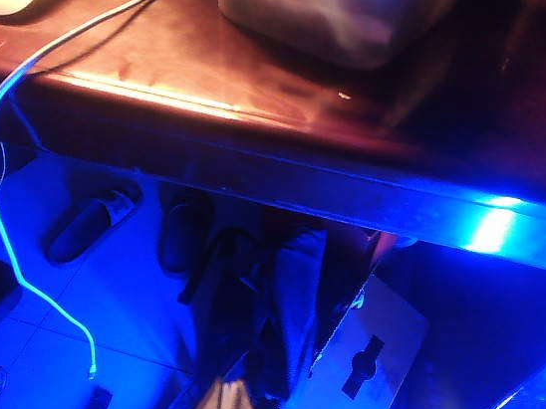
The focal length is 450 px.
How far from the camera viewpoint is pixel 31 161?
1306 millimetres

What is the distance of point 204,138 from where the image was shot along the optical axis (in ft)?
0.892

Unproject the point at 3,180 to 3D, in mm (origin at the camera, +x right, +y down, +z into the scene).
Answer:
(-743, -66, 1256)

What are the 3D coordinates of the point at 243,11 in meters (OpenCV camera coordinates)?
(-0.022, -0.142, 0.334)

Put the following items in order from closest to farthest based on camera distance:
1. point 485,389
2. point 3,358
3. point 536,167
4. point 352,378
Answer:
point 536,167 → point 485,389 → point 352,378 → point 3,358

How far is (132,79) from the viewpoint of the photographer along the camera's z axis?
0.284 m

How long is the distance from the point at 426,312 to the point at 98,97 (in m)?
0.738

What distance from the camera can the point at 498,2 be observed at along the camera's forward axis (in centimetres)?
39.3

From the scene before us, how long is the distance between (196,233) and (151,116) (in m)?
0.880

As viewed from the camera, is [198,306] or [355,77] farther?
[198,306]

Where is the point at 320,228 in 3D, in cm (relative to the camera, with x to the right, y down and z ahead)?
(8.8, 4.4, 83.5)

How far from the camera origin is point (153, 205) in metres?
1.239

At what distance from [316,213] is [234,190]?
55 millimetres

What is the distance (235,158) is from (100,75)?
0.101 metres

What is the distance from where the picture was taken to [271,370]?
0.682 meters

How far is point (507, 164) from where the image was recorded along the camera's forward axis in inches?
10.06

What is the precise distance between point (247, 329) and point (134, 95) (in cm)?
61.0

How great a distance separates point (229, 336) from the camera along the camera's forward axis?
0.862m

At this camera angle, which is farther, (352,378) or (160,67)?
(352,378)

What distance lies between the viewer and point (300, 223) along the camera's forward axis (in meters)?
0.851

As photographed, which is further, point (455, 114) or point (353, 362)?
point (353, 362)

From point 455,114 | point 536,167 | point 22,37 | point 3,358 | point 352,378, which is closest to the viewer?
point 536,167

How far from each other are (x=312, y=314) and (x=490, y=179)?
501 mm
